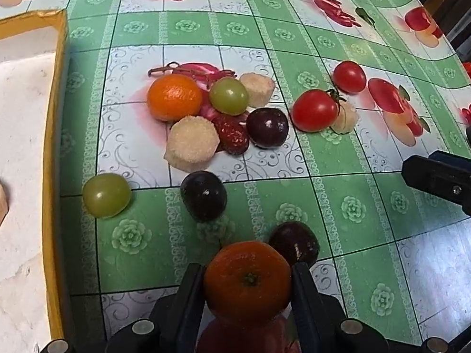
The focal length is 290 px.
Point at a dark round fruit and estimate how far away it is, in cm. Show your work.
Position in the image: (267, 127)
Edge pixels: (246, 127), (289, 127)
Apparent size = 289 - 246 = 43 px
Real size ≈ 2.8 cm
Depth = focal length * real size / apparent size = 290 * 2.8 / 43 = 18.9 cm
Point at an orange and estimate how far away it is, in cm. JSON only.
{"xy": [175, 97], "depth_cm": 16.5}
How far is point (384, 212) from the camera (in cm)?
20.9
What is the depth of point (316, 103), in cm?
19.7
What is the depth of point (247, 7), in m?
0.276
